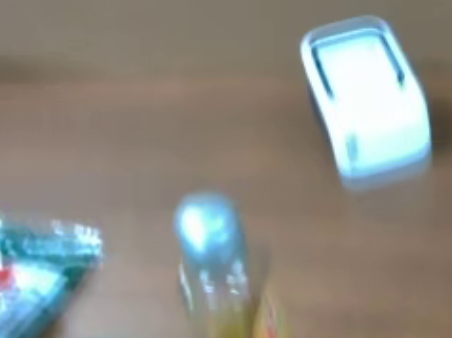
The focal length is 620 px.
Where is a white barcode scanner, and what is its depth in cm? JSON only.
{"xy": [369, 95], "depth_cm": 54.3}
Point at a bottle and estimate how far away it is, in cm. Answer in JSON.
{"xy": [238, 319], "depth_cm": 30.5}
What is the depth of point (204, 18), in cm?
70.1
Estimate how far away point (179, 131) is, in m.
0.67
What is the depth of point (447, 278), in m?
0.45
